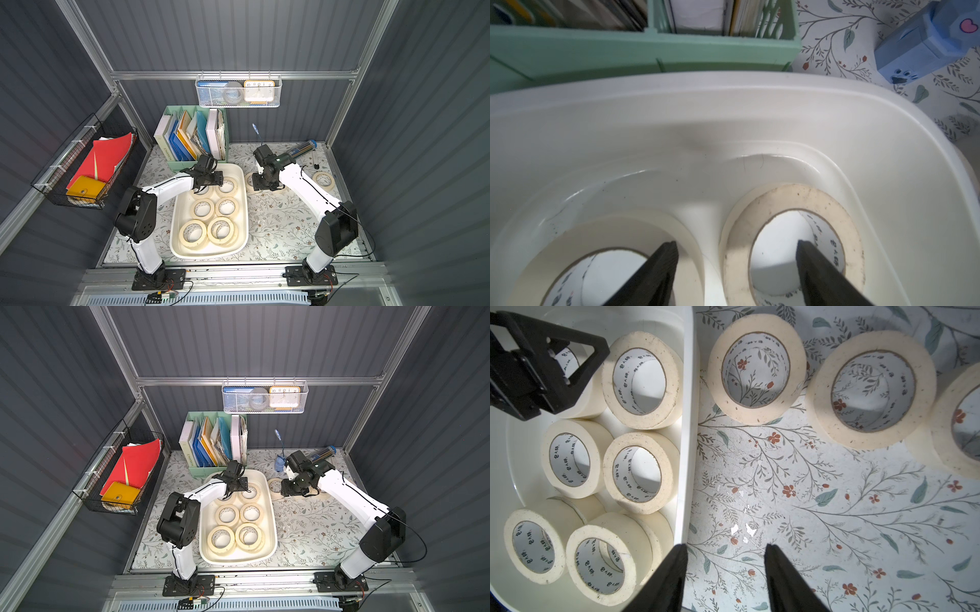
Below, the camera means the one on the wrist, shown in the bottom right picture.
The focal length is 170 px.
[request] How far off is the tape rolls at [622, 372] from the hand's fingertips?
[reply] About 268 millimetres.
